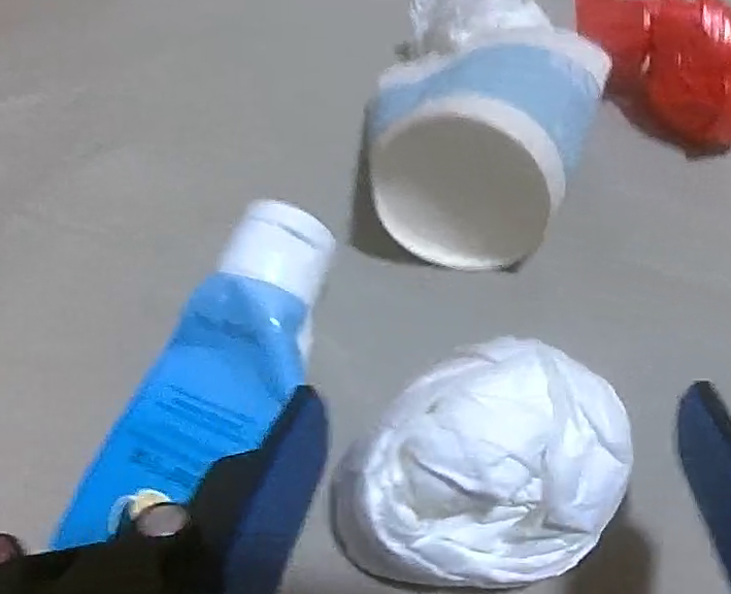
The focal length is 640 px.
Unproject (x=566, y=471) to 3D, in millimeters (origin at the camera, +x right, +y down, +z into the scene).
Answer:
(34, 32, 105)

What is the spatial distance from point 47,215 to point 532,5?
203 millimetres

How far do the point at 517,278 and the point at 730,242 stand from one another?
0.247ft

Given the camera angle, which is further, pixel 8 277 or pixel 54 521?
pixel 8 277

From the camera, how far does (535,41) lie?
18.2 centimetres

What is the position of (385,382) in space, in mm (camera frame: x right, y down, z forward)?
(5, 22, 161)

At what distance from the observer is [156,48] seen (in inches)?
10.91

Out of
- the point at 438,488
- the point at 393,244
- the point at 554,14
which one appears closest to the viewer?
the point at 438,488

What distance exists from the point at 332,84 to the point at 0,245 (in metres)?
0.145

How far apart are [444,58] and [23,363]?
0.544ft

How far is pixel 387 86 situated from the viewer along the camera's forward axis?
207 mm

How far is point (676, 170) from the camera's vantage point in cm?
20.4

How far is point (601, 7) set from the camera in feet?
0.713

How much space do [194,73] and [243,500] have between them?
0.724ft

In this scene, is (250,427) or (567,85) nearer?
(250,427)

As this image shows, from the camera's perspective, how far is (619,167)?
20.6cm

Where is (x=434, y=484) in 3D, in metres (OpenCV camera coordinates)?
(0.011, 0.032, 0.104)

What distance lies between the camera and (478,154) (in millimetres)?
153

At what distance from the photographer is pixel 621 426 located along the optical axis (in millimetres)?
114

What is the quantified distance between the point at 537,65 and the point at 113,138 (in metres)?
0.165

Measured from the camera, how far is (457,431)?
10.5cm

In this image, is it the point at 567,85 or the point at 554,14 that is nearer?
the point at 567,85

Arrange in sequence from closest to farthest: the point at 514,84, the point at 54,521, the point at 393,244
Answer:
1. the point at 54,521
2. the point at 514,84
3. the point at 393,244
